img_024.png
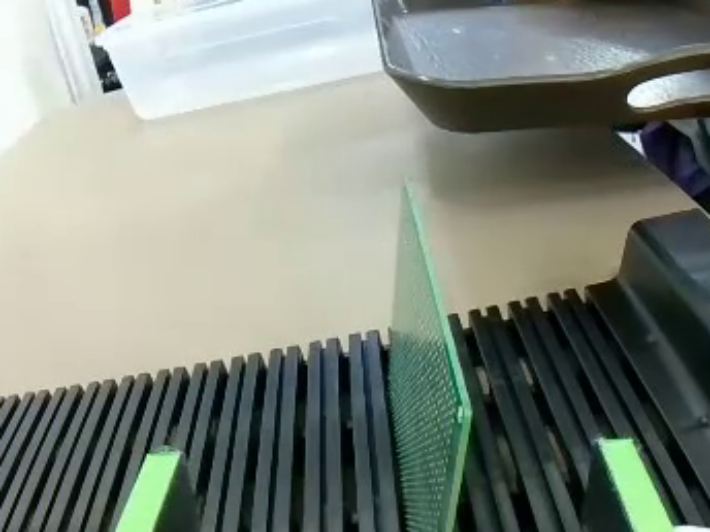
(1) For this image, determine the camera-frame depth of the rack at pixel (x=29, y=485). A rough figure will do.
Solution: 245mm
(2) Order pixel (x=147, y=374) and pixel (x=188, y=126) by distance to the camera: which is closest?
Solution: pixel (x=147, y=374)
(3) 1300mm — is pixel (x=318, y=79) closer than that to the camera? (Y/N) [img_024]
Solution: Y
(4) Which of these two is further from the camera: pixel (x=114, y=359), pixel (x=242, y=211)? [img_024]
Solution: pixel (x=242, y=211)
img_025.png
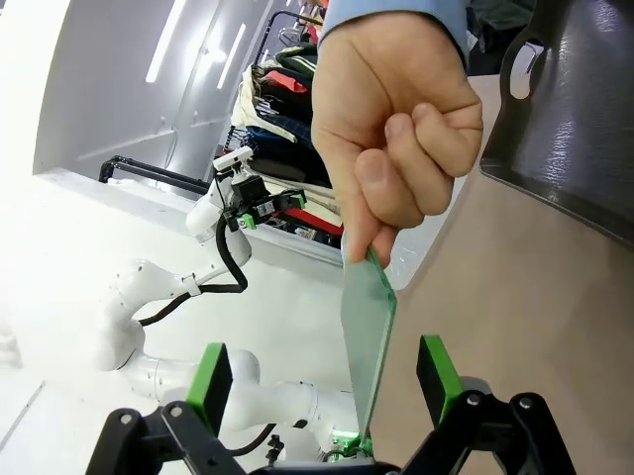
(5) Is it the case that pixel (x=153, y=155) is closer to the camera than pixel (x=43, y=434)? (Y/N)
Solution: N
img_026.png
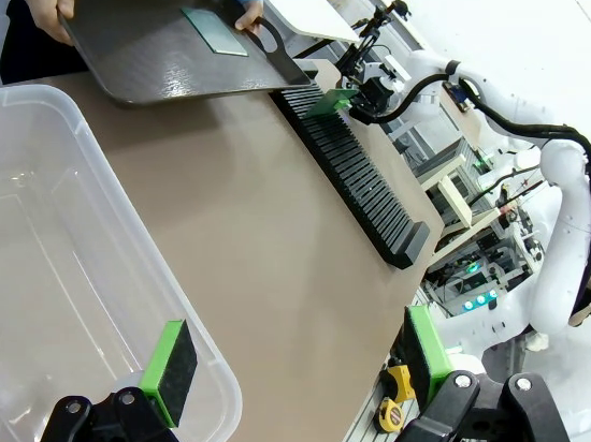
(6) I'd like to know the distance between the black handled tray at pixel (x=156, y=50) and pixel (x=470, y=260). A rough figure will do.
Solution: 2879mm
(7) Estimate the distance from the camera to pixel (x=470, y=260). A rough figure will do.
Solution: 2822mm
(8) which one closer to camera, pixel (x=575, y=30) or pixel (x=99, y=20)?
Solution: pixel (x=99, y=20)
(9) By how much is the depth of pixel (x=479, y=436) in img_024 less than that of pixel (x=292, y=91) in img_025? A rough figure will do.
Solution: 1325mm
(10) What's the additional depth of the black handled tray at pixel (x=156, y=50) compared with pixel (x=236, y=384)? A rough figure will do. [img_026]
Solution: 166mm
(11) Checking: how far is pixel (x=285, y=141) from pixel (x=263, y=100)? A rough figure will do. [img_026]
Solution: 97mm
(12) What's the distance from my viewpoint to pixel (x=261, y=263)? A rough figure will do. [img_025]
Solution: 1782mm
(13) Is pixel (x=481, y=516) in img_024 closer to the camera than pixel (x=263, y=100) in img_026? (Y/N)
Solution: Y
